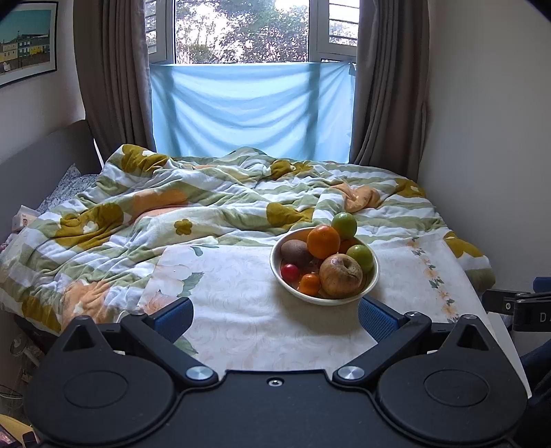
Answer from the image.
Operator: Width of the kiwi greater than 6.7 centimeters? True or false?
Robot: False.
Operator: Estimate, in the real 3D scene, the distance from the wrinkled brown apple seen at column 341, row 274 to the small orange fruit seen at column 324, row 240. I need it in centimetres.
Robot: 7.3 centimeters.
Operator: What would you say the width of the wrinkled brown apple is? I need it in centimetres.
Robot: 6.8 centimeters.
